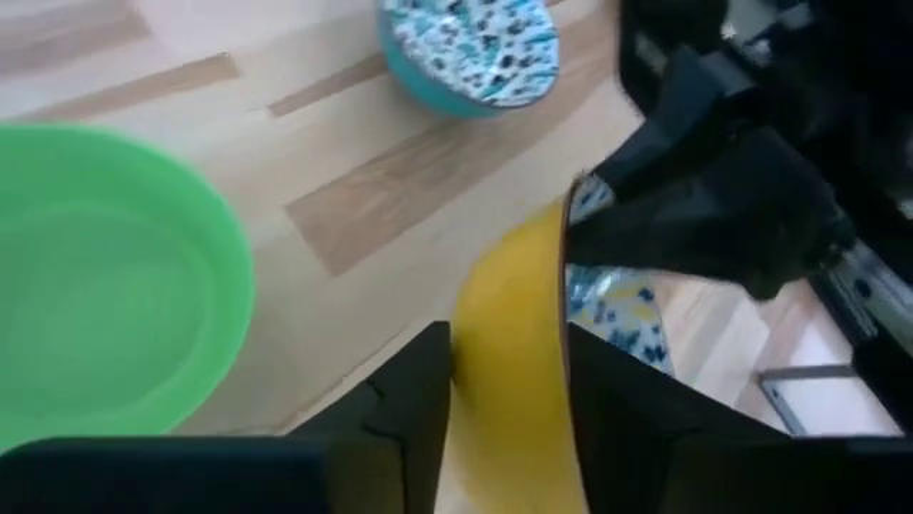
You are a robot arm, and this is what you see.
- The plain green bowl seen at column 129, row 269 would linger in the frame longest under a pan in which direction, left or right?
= left
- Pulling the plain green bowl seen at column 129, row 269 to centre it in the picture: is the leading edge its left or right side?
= right
